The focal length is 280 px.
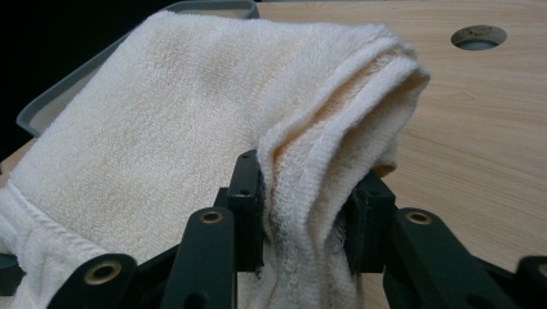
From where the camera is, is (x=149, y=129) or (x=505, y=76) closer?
(x=149, y=129)

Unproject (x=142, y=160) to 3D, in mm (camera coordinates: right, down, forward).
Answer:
(-48, 2, 103)

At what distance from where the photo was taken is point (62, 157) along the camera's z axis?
121 mm

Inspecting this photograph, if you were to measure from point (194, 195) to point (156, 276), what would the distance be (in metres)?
0.038

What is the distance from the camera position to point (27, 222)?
0.117m

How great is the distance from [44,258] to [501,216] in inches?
9.86

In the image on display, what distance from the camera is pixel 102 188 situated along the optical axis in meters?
0.106

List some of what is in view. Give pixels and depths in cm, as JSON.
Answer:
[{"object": "towel", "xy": [213, 110], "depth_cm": 10.4}]

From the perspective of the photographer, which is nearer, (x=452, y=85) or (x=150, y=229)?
(x=150, y=229)

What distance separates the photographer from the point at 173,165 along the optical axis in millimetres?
100

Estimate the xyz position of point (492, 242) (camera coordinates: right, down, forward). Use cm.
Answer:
(13.8, 5.6, 17.5)

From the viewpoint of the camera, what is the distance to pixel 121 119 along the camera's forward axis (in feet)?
0.372

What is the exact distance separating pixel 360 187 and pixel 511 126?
0.737ft

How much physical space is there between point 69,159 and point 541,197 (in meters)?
0.273

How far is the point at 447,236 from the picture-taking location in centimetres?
6.2

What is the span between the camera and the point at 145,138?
0.352 feet

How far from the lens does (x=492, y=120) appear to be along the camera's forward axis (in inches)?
9.11

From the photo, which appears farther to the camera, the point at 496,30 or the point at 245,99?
the point at 496,30
